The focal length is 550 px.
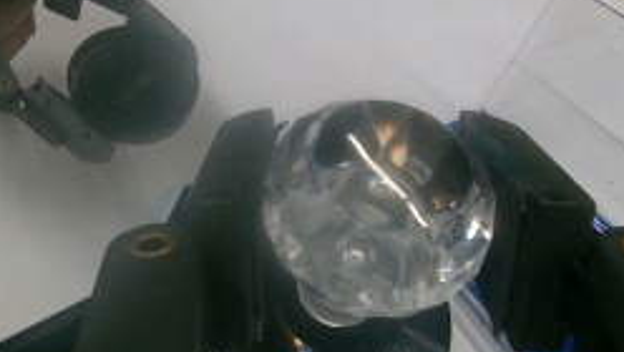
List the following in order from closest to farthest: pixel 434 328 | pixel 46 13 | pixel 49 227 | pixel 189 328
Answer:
pixel 189 328, pixel 434 328, pixel 49 227, pixel 46 13

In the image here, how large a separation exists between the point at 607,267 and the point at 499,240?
0.059 ft

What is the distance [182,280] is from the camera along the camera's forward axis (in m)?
0.066

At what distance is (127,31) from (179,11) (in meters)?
0.172

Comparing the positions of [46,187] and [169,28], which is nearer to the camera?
[169,28]

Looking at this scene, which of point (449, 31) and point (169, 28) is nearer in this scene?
point (169, 28)

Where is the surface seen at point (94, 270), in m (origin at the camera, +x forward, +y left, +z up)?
(0.257, 0.100, -0.043)

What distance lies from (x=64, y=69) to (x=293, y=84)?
0.487ft

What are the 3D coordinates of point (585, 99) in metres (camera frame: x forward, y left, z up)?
(0.278, -0.141, 0.040)

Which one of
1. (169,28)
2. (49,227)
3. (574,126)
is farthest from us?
(574,126)

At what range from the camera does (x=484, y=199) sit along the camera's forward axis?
8.3cm

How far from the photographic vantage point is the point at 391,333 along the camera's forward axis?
0.098 m

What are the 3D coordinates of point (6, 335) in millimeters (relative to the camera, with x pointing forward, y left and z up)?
(235, 128, -67)

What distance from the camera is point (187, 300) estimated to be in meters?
0.062

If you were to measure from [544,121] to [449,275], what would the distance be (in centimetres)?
25.3

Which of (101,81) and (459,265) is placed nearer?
(459,265)

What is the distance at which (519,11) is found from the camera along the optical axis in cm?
42.2

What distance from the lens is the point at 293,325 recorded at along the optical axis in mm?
97

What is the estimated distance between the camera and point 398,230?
0.256 feet

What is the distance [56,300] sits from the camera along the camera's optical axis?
0.806ft

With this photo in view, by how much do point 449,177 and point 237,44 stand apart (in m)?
0.317

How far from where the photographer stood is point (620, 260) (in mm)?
66
